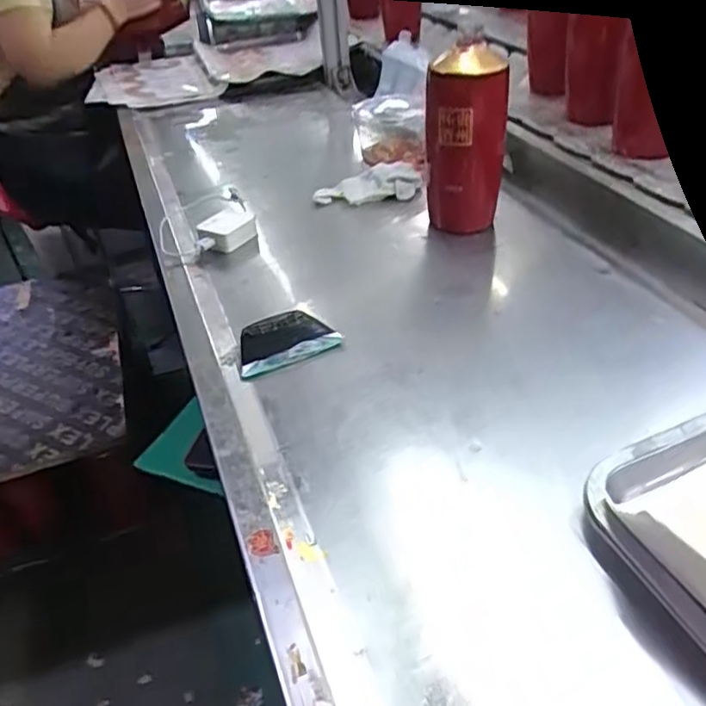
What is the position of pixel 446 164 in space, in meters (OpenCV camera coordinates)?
(0.102, -0.205, 0.721)

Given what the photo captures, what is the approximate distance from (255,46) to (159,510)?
1104 millimetres

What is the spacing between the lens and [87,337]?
4.130 feet

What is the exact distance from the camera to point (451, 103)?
0.700 m

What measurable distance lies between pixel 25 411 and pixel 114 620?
0.407 meters

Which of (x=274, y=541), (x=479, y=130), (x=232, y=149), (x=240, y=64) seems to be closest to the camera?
(x=274, y=541)

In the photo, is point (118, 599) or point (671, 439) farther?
point (118, 599)

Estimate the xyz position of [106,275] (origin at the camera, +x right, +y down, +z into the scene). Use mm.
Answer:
(-558, -174, 1502)

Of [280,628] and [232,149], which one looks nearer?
[280,628]

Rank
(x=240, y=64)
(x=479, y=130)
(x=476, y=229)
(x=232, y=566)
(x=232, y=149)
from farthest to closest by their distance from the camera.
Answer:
(x=240, y=64) > (x=232, y=566) > (x=232, y=149) > (x=476, y=229) > (x=479, y=130)

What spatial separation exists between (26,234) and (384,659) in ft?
7.130

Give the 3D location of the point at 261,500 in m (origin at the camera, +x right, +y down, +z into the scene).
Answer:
(-0.060, 0.096, 0.433)

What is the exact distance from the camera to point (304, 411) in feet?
1.658

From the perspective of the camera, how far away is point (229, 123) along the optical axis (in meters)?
1.266

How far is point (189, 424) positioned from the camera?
2.903 ft

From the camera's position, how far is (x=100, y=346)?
1.218 metres

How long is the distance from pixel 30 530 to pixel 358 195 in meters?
0.758

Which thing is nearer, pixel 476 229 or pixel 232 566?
pixel 476 229

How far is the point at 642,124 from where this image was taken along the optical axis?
0.787m

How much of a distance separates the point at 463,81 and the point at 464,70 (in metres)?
0.015

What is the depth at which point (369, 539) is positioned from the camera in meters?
0.410

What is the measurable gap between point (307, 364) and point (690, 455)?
0.967ft

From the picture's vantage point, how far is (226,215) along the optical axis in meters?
0.778
